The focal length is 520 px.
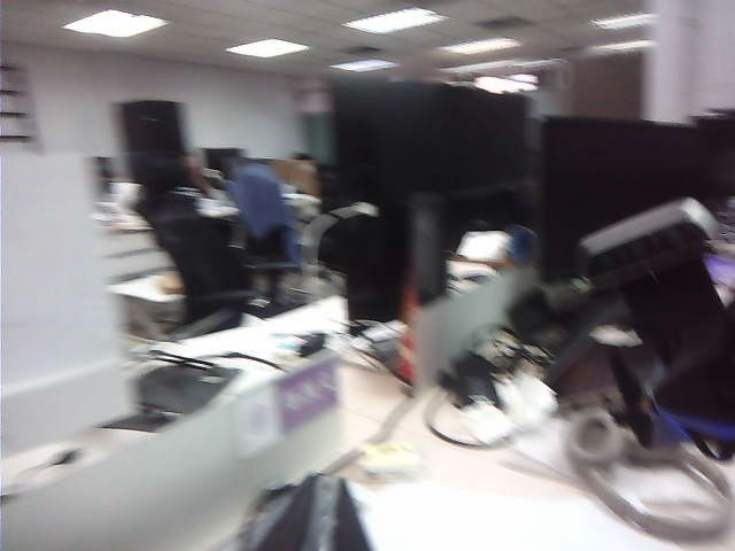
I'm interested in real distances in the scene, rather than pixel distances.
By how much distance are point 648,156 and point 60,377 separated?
131.0cm

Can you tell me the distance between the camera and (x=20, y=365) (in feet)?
1.876

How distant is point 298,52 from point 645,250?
21.187 feet

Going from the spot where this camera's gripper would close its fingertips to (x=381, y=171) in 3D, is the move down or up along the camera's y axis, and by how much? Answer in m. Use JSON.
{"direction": "up", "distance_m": 0.246}

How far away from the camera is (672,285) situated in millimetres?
313

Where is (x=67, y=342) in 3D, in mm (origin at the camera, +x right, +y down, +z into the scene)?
(-355, 75, 600)

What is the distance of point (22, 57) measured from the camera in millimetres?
5202

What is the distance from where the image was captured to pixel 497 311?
117.3 cm

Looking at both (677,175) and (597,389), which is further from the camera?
(677,175)

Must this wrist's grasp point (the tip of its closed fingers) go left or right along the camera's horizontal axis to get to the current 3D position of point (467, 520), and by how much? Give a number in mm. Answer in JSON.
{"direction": "right", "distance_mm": 121}

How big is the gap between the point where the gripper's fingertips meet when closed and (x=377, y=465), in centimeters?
66.6

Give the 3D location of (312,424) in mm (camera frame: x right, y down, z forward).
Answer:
(-91, 208, 736)

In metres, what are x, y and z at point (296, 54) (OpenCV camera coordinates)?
(-0.942, -2.608, 6.130)

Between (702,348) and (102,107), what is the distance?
6501mm

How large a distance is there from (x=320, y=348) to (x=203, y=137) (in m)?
5.292

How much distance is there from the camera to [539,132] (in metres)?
1.124

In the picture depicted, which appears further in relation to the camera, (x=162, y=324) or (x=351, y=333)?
(x=162, y=324)

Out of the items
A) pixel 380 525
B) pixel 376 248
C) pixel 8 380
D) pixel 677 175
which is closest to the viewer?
pixel 8 380

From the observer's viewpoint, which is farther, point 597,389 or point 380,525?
point 597,389

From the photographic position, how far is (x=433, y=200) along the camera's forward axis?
106.7cm

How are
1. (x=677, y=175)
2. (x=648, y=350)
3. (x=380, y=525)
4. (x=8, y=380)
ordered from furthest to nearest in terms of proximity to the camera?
(x=677, y=175)
(x=380, y=525)
(x=8, y=380)
(x=648, y=350)

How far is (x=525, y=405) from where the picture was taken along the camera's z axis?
2.783 ft

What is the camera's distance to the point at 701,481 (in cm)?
69.8

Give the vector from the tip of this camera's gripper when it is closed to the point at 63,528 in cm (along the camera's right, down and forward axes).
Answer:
(-28.7, 20.0, 39.8)

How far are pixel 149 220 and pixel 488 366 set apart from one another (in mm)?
1514

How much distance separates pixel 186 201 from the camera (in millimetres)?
2171

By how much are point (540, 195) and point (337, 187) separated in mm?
457
